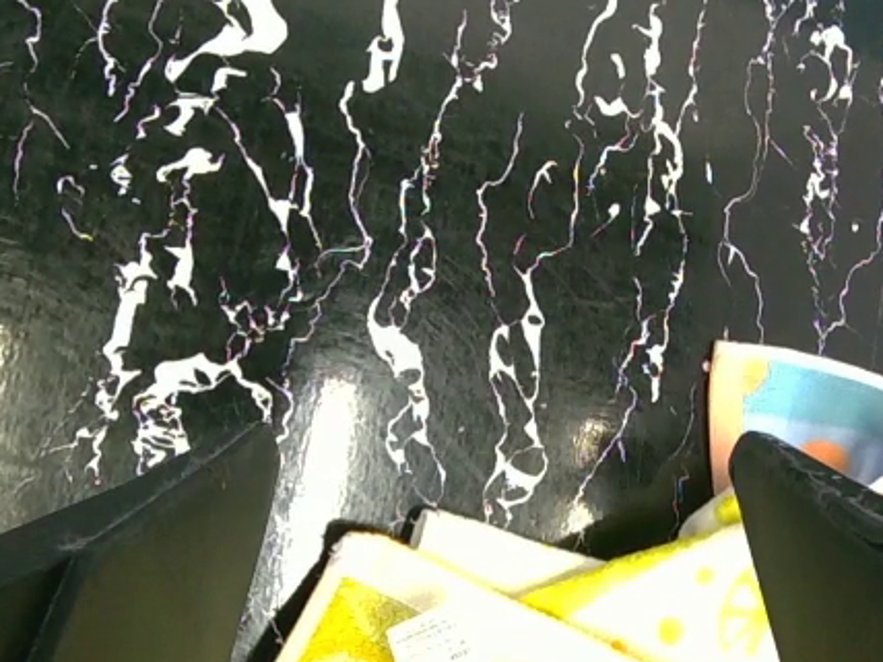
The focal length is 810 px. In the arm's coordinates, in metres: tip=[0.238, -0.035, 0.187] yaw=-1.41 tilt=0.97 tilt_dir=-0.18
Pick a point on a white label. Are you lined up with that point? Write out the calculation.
White label: pixel (436, 648)
Where the gripper would land if lowered vertically: (307, 396)
Gap right in the image ≈ 0.042 m
Gap up in the image ≈ -0.093 m
Image right, in the arm's axes = (cos(yaw), sin(yaw)) = (cos(-1.41), sin(-1.41)) = (0.160, -0.987)
Image up, in the arm's axes = (-sin(yaw), cos(yaw)) = (0.987, 0.160)
Move = gap right × image right + gap up × image up = 0.042 × (0.160, -0.987) + (-0.093) × (0.987, 0.160) = (-0.085, -0.056) m
New position = tip + move = (0.238, -0.035) + (-0.085, -0.056) = (0.153, -0.091) m
Length of the move = √((-0.085)² + (-0.056)²) = 0.102 m
Lined up (within 0.02 m)? 0.102 ≥ 0.02, so no
